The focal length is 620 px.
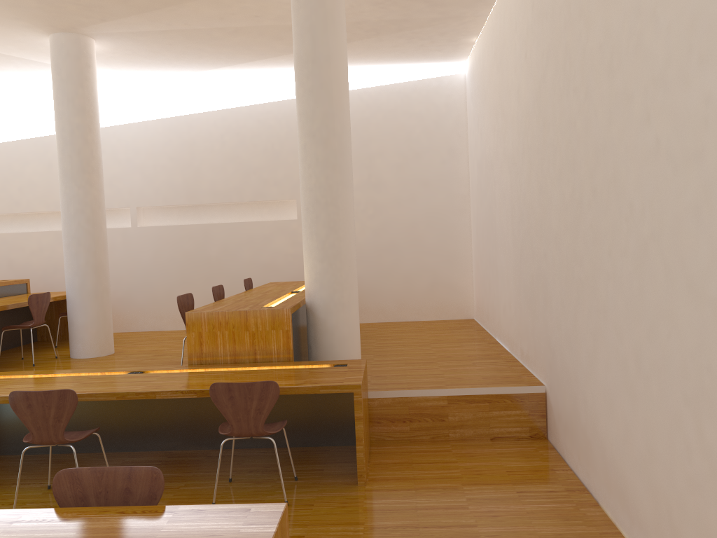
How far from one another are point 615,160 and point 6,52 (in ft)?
22.1

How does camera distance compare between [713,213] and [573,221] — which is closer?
[713,213]

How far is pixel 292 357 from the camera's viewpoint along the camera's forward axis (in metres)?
4.42

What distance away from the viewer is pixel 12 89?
8084mm

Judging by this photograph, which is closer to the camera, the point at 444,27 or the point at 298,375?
the point at 298,375

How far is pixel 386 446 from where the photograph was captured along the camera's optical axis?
170 inches

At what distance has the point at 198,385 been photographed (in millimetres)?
3768

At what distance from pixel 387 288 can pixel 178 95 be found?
3736 millimetres

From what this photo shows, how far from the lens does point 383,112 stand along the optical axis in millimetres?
7918

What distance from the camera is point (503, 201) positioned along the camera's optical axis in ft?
18.5

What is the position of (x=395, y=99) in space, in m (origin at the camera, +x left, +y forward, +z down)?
(-0.48, 7.91, -2.16)

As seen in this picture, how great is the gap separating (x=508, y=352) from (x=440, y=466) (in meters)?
1.98

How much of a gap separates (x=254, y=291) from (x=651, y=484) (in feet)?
14.0

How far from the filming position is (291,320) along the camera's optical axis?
444 centimetres

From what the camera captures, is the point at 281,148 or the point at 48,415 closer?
the point at 48,415

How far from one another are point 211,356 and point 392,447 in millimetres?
1436

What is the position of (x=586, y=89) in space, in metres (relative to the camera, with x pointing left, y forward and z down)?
(-1.18, 3.20, -0.93)

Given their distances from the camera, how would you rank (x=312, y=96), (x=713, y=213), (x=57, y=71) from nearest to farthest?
1. (x=713, y=213)
2. (x=312, y=96)
3. (x=57, y=71)

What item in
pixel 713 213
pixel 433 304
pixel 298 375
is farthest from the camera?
pixel 433 304

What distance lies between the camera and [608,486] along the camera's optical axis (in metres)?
3.12

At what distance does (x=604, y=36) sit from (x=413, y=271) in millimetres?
5230

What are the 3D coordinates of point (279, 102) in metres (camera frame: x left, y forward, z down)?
(1.01, 7.98, -2.14)

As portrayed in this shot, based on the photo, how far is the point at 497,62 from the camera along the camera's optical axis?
5.65 meters
